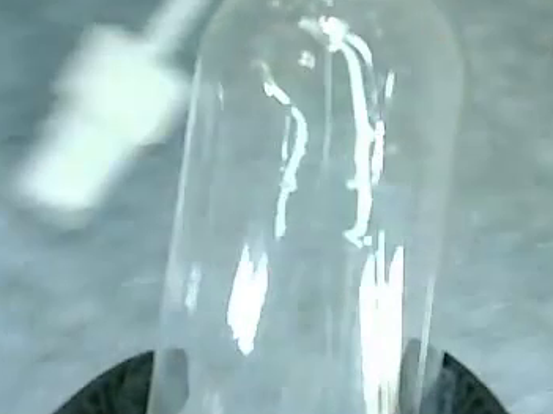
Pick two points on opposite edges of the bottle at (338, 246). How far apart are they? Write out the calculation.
Actual size ≈ 6.6 cm
Edges: (175, 223), (437, 261)
Size in pixels = √((437 − 175)² + (261 − 223)²) = 265 px
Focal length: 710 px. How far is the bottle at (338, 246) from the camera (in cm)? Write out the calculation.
Depth = focal length × actual size ÷ size in pixels = 710 × 6.6 ÷ 265 = 17.7 cm
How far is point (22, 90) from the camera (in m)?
0.16
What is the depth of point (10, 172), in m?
0.16
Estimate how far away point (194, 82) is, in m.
0.16
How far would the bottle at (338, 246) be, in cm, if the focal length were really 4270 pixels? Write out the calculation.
Depth = focal length × actual size ÷ size in pixels = 4270 × 6.6 ÷ 265 = 106.3 cm
